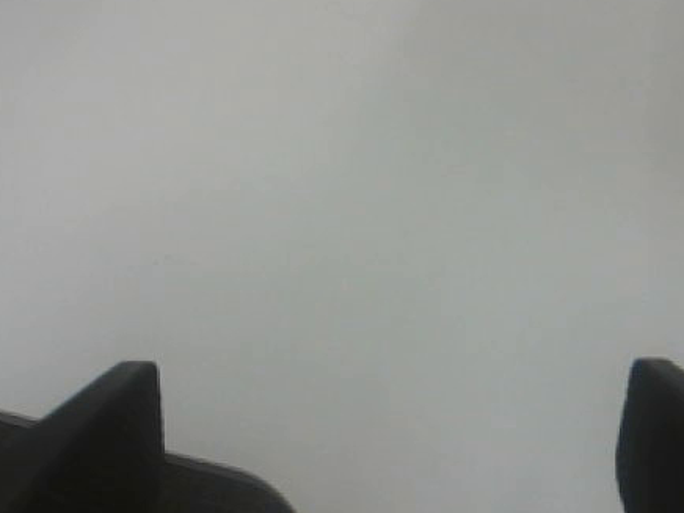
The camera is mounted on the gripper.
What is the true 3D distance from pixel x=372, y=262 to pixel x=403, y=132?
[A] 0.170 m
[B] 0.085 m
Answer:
[B]
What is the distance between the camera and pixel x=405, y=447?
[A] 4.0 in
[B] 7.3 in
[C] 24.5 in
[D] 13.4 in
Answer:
[D]
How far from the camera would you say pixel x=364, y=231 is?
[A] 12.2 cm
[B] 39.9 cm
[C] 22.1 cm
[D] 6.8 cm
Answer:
[B]
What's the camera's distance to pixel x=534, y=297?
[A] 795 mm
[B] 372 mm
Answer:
[B]
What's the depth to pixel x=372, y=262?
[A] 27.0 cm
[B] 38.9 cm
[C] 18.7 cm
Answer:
[B]
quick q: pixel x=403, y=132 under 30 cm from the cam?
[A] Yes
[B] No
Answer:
[B]
